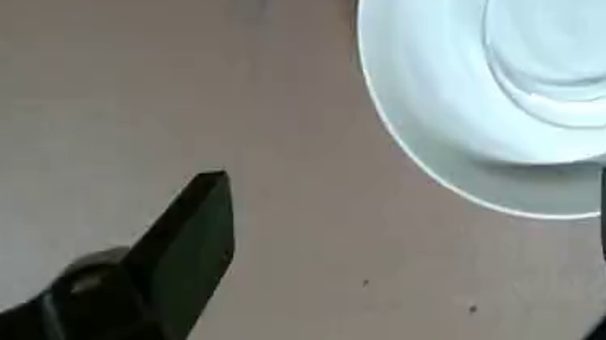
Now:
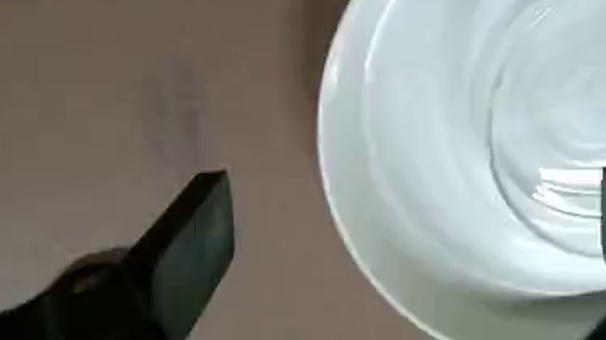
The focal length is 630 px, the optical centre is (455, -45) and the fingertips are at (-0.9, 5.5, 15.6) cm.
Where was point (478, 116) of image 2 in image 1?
[476, 12]
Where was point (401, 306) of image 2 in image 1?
[413, 155]
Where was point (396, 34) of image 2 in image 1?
out of view
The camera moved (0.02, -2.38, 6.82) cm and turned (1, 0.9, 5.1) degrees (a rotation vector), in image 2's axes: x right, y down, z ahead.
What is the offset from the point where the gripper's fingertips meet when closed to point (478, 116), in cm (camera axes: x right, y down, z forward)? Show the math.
In image 1: (476, 12)
Lens distortion: small
With the camera's turn undone = (476, 12) rotated by (-1, -0.9, -5.1) degrees = (472, 21)
Shift in y = 21 - 116 = -95 px
Pixels from centre = 21 - (-45) = 66 px
Depth = (focal length × move down - pixels from centre × move ahead) / shift = (630 × (-2.38) - 66 × 6.82) / (-95) = (-1499.4 - 450.12) / (-95) = -1949.52 / (-95) = 20.5 cm
Right of the camera = (x - centre x) × depth / focal length = (478 - 455) × 20.5 / 630 = 0.7 cm
Down from the camera = (y - centre y) × depth / focal length = (116 - (-45)) × 20.5 / 630 = 5.2 cm
Offset = (right, down, depth) - fingertips = (0.7, 5.2, 20.5) - (-0.9, 5.5, 15.6) = (1.6, -0.3, 4.9) cm
Would the fingertips close on that exact spot? no
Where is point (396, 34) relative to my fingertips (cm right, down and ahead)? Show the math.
In image 1: out of view, so can't triangulate
Depth by eye ≈ 19.6 cm
Right of the camera = (x - centre x) × depth / focal length = (396 - 455) × 19.6 / 630 = -1.8 cm
Down from the camera = (y - centre y) × depth / focal length = (34 - (-45)) × 19.6 / 630 = 2.5 cm
Offset = (right, down, depth) - fingertips = (-1.8, 2.5, 19.6) - (-0.9, 5.5, 15.6) = (-0.9, -3.0, 4.0) cm
Would the fingertips close on that exact spot? no
